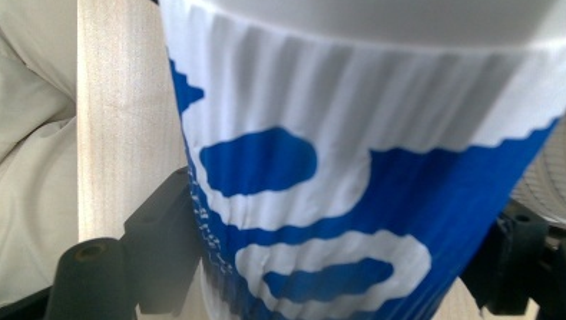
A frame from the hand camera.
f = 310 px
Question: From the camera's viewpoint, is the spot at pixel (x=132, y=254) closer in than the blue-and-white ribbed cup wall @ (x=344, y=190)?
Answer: No

